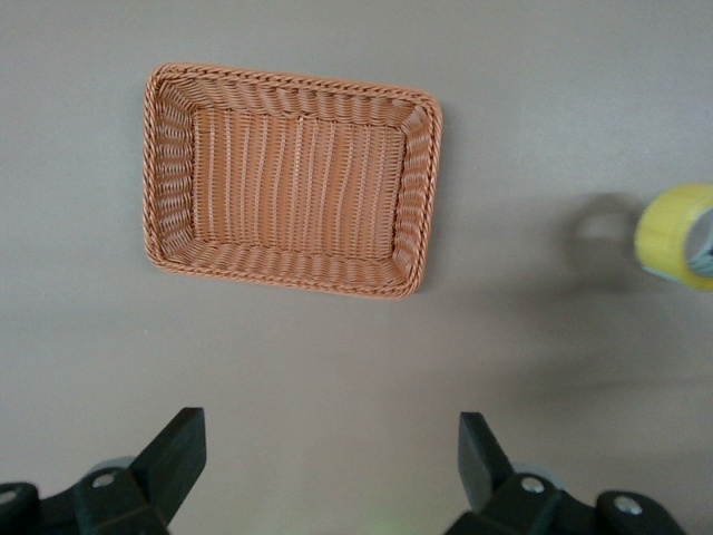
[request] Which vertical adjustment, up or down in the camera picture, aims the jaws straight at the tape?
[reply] up
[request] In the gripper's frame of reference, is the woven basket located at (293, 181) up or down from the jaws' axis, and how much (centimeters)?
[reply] 14.6 cm up
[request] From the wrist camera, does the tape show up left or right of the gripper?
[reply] right
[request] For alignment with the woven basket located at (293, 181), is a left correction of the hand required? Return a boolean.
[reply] true
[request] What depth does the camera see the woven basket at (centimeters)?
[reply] ~56.5 cm
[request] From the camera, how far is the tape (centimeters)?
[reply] ~41.5 cm
